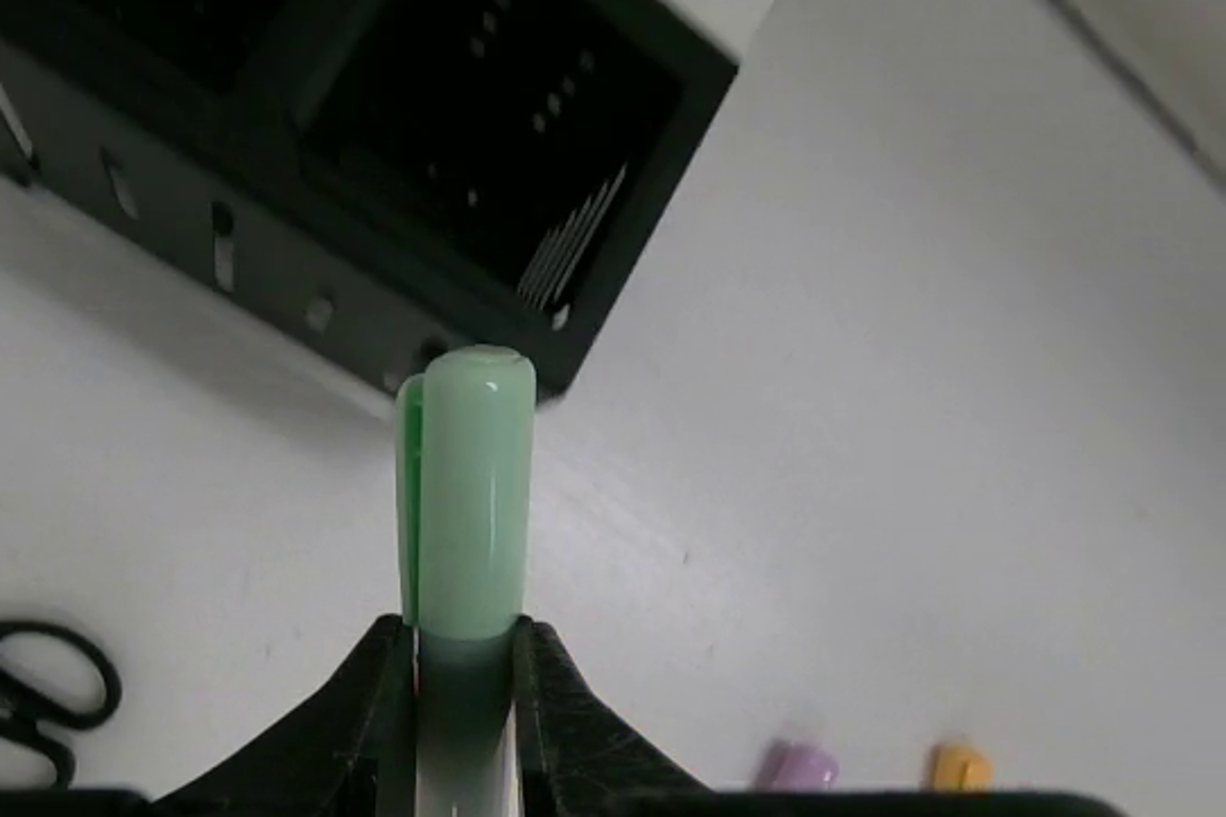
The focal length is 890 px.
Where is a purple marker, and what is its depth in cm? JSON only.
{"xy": [797, 766], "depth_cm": 38.3}
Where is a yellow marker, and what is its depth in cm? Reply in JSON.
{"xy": [962, 770], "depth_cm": 40.7}
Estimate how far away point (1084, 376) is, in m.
0.44
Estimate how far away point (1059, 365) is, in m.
0.44
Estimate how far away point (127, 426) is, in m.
0.31
